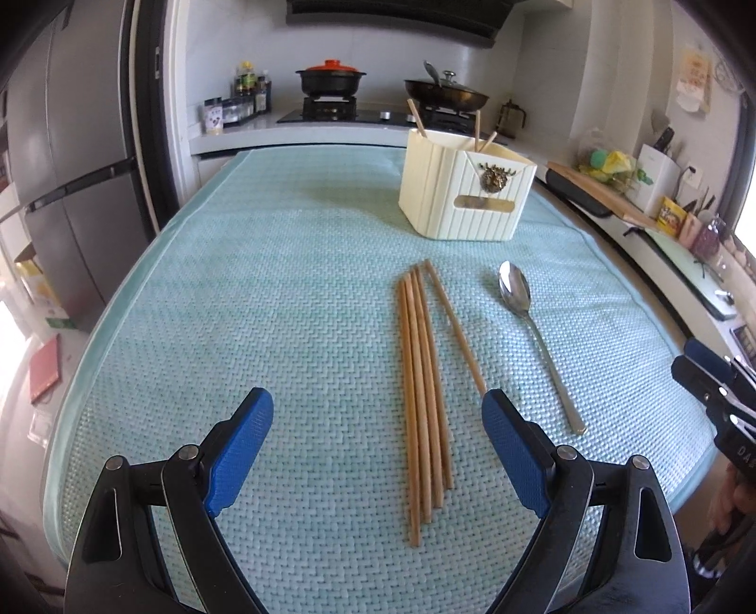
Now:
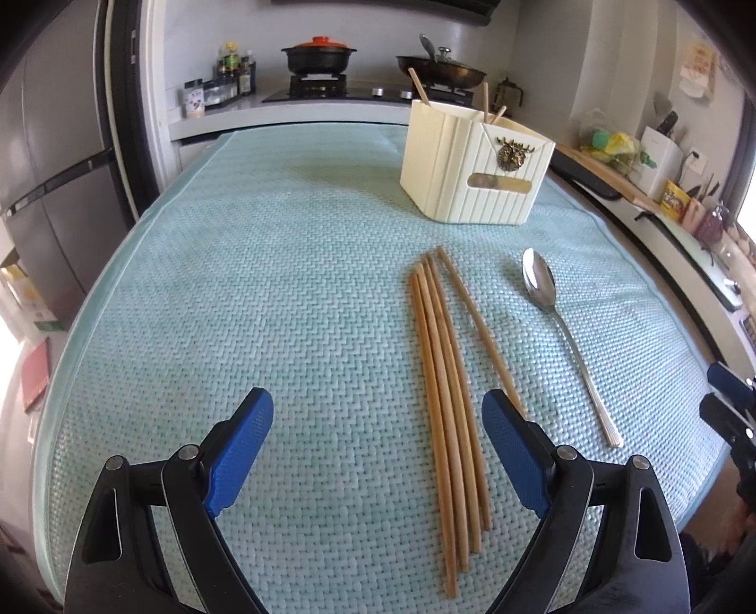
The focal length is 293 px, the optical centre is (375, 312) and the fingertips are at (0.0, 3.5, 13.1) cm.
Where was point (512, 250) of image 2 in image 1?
[493, 263]
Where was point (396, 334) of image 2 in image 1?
[382, 328]
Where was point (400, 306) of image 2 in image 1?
[388, 307]
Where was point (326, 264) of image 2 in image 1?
[329, 272]
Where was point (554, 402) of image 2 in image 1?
[518, 389]
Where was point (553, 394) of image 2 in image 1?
[518, 383]
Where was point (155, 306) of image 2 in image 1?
[182, 301]
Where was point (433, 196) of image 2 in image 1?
[424, 216]
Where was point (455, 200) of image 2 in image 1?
[443, 219]
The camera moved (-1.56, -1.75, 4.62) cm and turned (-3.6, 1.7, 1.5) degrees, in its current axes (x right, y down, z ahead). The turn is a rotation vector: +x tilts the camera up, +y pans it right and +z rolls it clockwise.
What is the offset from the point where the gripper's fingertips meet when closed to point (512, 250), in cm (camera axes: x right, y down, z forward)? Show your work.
In image 1: (493, 263)
Lens distortion: too large to triangulate
Estimated depth ≈ 29.3 cm
Right of the camera ≈ 15.1 cm
Down from the camera ≈ -6.9 cm
From the fingertips = (right, down, depth) - fingertips = (15.1, -6.9, 29.3) - (0.0, 3.5, 13.1) = (15.1, -10.4, 16.2) cm
Between the fingers? no
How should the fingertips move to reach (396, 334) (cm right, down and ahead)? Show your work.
In image 1: (382, 328)
Lens distortion: small
With the camera's turn undone = (382, 328) rotated by (3.6, -1.7, -1.5) degrees = (373, 309)
Shift in y = 309 - 334 = -25 px
Pixels from centre = 309 - 312 = -3 px
Depth = (focal length · move down - pixels from centre · move ahead) / shift = (293 · (-1.75) - (-3) · 4.62) / (-25) = (-512.75 - (-13.86)) / (-25) = -498.89 / (-25) = 20.0 cm
Right of the camera = (x - centre x) · depth / focal length = (396 - 375) · 20.0 / 293 = 1.4 cm
Down from the camera = (y - centre y) · depth / focal length = (334 - 312) · 20.0 / 293 = 1.5 cm
From the fingertips = (right, down, depth) - fingertips = (1.4, 1.5, 20.0) - (0.0, 3.5, 13.1) = (1.4, -2.0, 6.9) cm
Between the fingers? no
